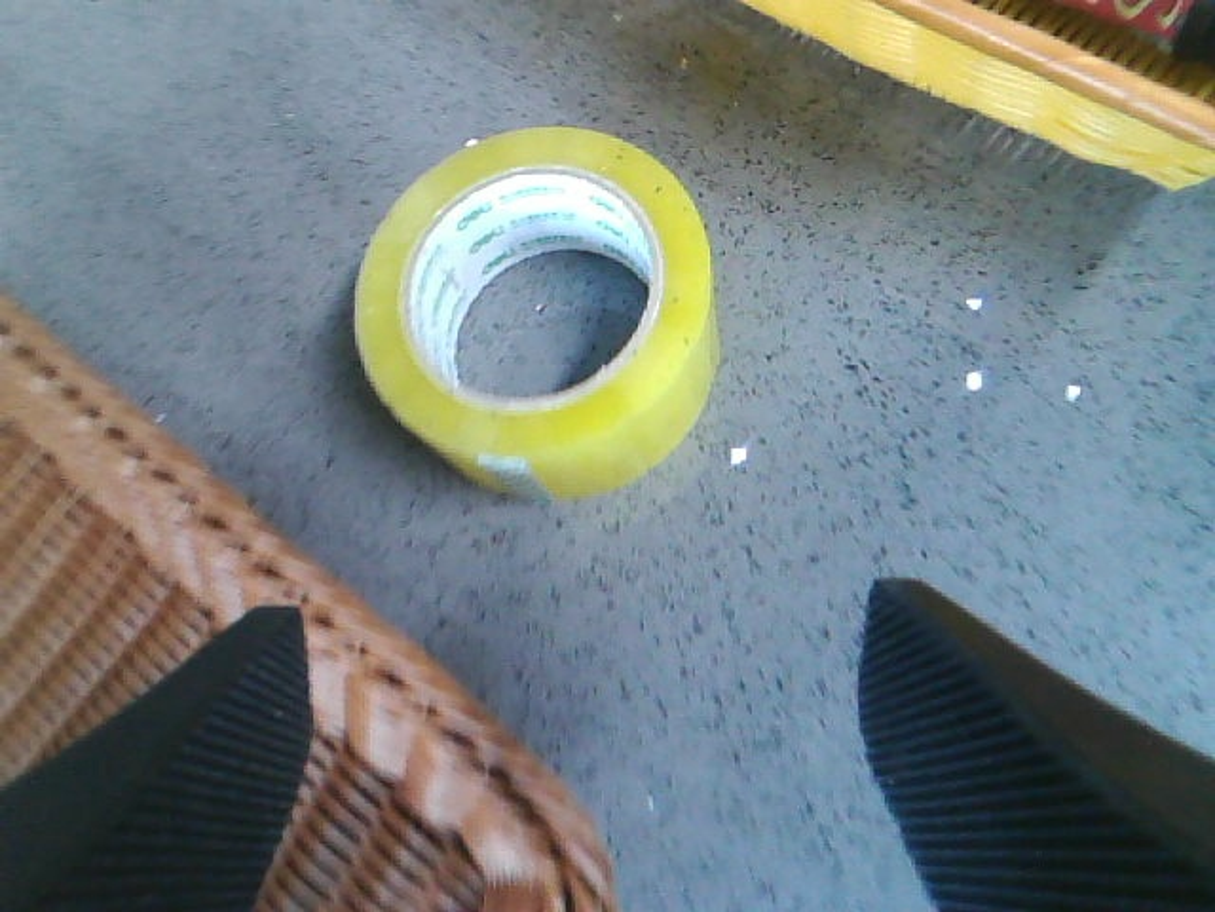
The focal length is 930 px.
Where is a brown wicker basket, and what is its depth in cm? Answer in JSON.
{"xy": [133, 555], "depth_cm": 31.3}
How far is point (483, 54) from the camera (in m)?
0.38
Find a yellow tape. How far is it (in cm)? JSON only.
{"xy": [524, 194], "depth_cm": 30.5}
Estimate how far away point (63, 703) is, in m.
0.30
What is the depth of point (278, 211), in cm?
37.0
